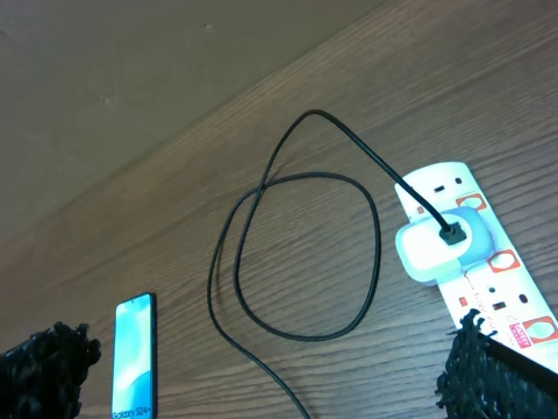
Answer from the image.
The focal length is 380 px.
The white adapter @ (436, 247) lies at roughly 29.9 centimetres from the camera.
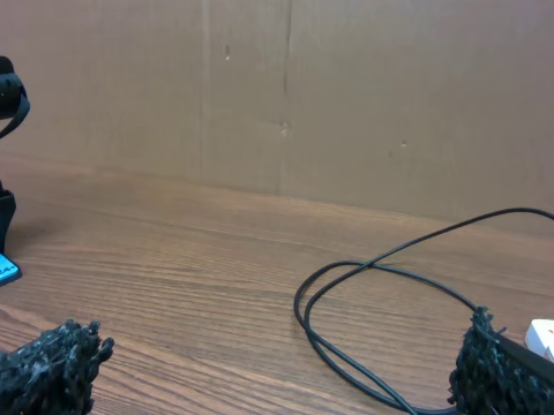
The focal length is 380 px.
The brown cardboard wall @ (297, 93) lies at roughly 59.2 centimetres from the camera.
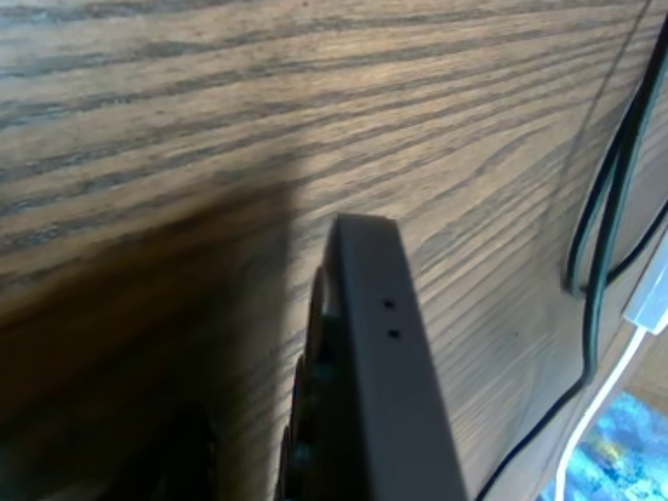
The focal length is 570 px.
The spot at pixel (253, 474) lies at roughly 12.0 centimetres from the camera.
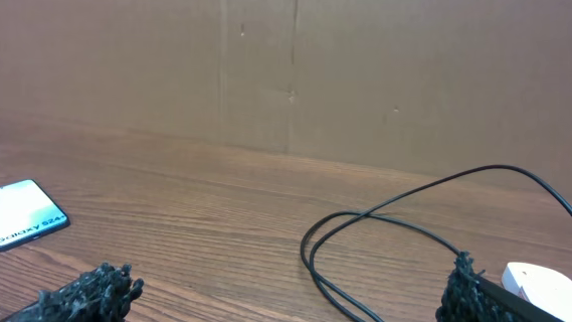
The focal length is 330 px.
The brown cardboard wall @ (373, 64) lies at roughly 56.1 centimetres from the camera.
